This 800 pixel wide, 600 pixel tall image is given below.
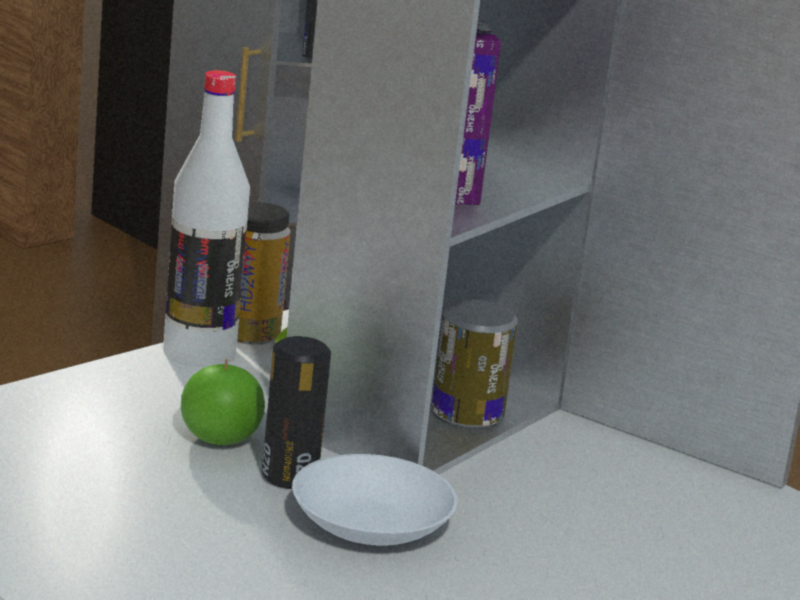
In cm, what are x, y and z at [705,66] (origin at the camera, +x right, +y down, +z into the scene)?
(28.5, -21.8, 191.5)

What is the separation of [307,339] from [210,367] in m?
0.121

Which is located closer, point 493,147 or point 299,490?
point 299,490

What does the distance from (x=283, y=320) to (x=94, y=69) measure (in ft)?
11.351

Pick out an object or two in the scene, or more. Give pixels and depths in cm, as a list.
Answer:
- jar (264,273): 214.1 cm
- bottle (208,238): 205.7 cm

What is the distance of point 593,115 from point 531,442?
32.7 cm

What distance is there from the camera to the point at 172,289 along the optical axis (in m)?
2.096

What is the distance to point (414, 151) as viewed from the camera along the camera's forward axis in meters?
1.816

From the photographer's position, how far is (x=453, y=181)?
1.801 metres

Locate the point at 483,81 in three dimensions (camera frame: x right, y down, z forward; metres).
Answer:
(0.076, -0.199, 1.869)

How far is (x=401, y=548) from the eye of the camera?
1.807 m

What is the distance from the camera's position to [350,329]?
1913 millimetres

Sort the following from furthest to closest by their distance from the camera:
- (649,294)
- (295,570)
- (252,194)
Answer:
(252,194) > (649,294) > (295,570)

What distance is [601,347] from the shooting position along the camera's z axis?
2.060 meters

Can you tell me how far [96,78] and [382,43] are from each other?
3793 mm

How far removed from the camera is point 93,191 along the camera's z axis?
14.845 ft

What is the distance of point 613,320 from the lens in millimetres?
2044

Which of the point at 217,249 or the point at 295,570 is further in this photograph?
the point at 217,249
